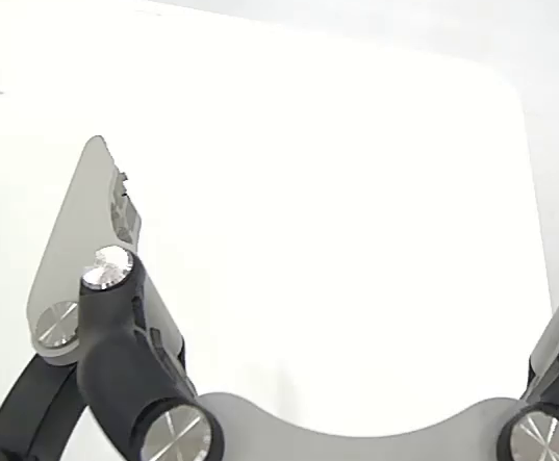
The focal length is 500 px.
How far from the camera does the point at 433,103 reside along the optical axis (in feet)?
1.369

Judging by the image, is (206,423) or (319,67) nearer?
(206,423)

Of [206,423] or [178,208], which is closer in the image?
[206,423]

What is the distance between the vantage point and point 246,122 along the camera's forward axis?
40.7 cm

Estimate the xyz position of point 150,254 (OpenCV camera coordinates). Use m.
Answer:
(-0.082, 0.012, 0.352)

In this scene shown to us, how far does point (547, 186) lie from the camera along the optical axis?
1.238 m

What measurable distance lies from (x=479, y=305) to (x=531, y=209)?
3.63 inches

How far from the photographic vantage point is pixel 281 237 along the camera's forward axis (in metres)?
0.357

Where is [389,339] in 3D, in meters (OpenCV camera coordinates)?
(0.064, 0.066, 0.322)

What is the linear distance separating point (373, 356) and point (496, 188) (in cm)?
15.8

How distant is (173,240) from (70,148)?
11.1cm

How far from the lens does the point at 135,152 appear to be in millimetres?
391

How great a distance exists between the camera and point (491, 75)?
43.3cm

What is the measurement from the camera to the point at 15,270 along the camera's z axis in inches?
13.69

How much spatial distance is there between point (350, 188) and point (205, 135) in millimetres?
118

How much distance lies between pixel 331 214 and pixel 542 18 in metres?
1.700

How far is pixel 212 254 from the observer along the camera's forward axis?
352mm

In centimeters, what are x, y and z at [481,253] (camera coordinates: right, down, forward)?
(13.6, 1.9, 34.7)

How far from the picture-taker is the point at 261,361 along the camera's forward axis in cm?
31.9

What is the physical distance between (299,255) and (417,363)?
0.101 meters
